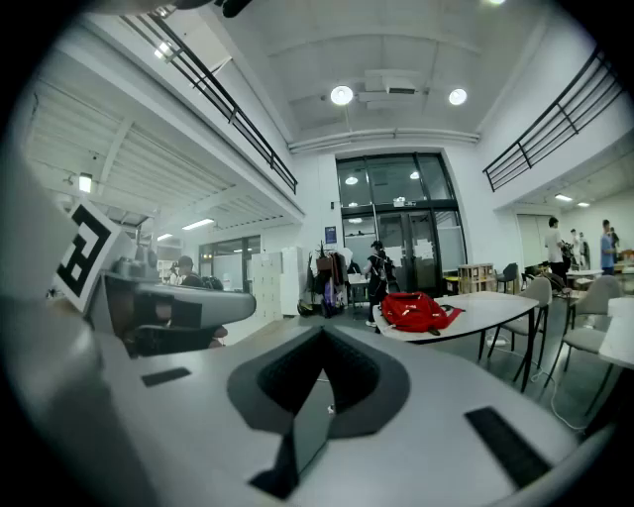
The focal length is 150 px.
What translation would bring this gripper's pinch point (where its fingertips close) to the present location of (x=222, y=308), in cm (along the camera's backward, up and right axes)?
(0.0, 0.7, -7.6)

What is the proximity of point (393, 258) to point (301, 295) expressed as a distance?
2.47 m

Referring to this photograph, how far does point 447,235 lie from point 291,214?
4123 millimetres

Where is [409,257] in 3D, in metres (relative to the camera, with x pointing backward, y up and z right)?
(-3.546, -0.125, 2.241)

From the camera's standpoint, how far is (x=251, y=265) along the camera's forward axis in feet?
13.35

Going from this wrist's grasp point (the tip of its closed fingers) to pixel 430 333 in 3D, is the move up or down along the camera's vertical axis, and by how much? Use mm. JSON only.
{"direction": "down", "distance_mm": 327}

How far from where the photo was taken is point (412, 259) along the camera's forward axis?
3522 millimetres

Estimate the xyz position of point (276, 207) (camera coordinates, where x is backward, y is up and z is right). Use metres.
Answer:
(-3.080, 0.985, -0.982)

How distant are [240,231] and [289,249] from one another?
6.479ft

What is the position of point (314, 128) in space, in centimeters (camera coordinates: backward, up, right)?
(-375.6, 377.5, -24.1)

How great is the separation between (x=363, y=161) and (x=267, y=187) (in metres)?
3.08

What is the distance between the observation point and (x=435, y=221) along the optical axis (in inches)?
133.94

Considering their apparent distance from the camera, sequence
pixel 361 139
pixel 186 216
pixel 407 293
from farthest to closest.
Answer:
1. pixel 361 139
2. pixel 186 216
3. pixel 407 293

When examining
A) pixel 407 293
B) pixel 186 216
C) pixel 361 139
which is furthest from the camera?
pixel 361 139

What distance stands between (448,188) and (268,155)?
4.84 m

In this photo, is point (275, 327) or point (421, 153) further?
point (421, 153)

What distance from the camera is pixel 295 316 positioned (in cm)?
322.2

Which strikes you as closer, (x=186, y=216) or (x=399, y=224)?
(x=186, y=216)

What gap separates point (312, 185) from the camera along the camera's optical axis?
393.9 centimetres

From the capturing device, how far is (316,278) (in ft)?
10.52

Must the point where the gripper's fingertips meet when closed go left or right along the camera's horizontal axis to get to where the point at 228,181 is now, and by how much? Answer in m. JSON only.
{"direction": "left", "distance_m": 1.627}

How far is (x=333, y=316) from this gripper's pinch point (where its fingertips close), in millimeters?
3158

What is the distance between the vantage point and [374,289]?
2.35m

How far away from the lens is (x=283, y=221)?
3.97 m

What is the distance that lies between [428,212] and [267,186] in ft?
13.15

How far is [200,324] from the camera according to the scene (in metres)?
0.09
